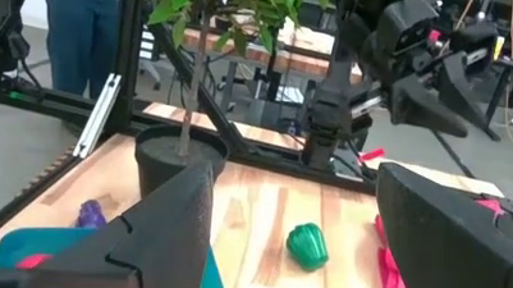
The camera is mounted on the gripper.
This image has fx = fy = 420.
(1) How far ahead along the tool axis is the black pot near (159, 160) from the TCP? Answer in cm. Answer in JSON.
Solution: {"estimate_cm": 33.9}
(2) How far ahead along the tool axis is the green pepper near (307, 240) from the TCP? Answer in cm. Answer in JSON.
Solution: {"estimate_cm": 32.1}
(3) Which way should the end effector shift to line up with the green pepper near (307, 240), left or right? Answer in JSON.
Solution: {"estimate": "right"}
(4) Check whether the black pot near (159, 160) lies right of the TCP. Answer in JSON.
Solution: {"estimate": false}
